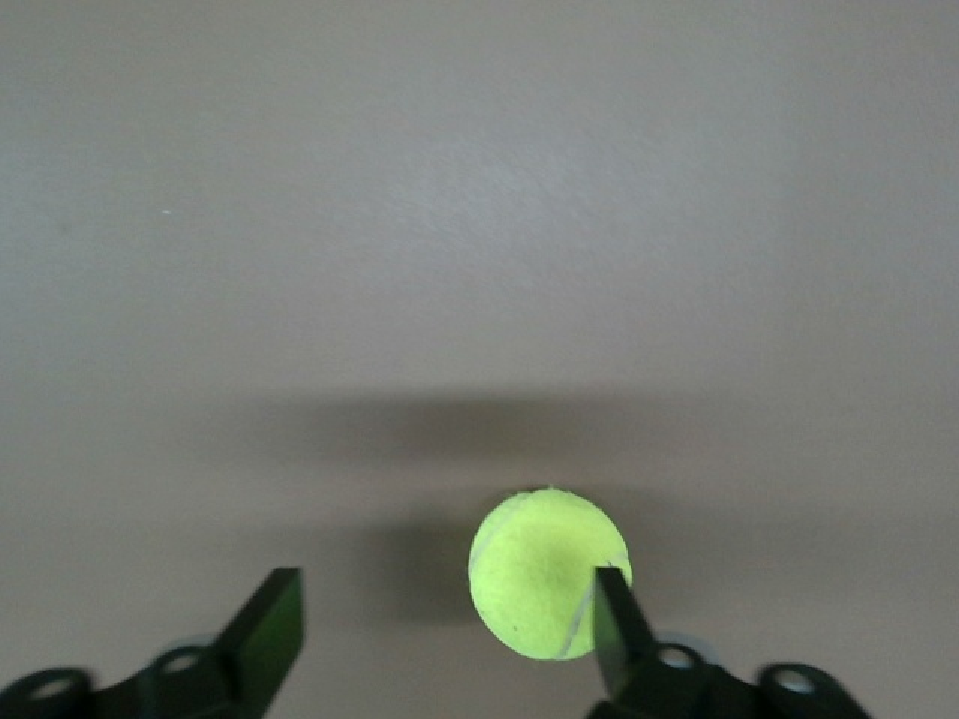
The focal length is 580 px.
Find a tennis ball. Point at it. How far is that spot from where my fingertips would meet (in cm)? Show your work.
Where the fingertips would meet: at (447, 585), depth ≈ 16.4 cm
Tennis ball: at (541, 545), depth ≈ 20.7 cm
Forward = object depth − fingertip depth = 20.7 − 16.4 = 4.3 cm
Right of the fingertips ≈ 3.1 cm
Down from the fingertips ≈ 0.2 cm
Distance = √(forward² + right² + down²) = √(4.3² + 3.1² + 0.2²) = 5.3 cm
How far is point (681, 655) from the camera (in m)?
0.107
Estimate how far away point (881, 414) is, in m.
0.243
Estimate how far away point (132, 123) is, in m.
0.231
